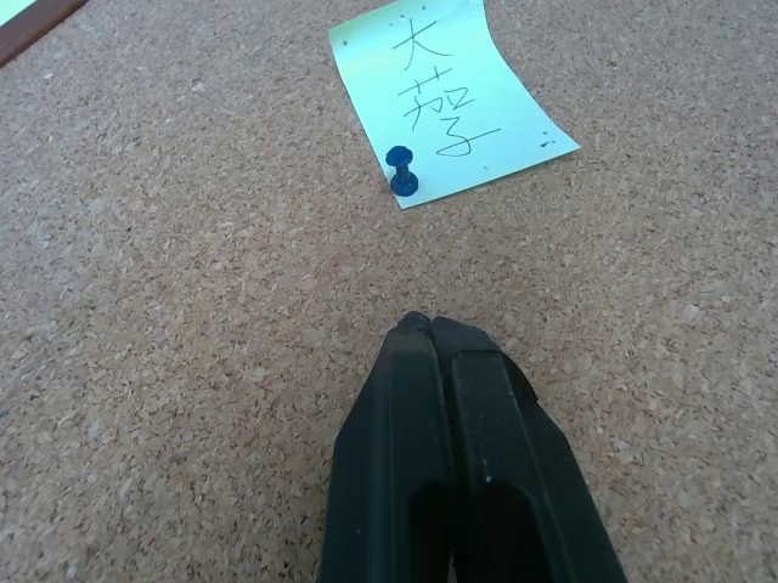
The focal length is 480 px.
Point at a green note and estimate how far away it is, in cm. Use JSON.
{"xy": [446, 102], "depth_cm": 14.8}
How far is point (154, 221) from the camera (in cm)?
13.3
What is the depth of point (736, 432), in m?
0.094
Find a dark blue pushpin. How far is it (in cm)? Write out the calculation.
Position in the image: (401, 170)
Opposite edges: (397, 145), (406, 196)
Apparent span = sqrt((406 - 397)**2 + (196 - 145)**2) = 52 px
True span ~ 1.4 cm
Depth = focal length * true span / apparent span = 480 * 1.4 / 52 = 12.9 cm
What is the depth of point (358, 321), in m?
0.112
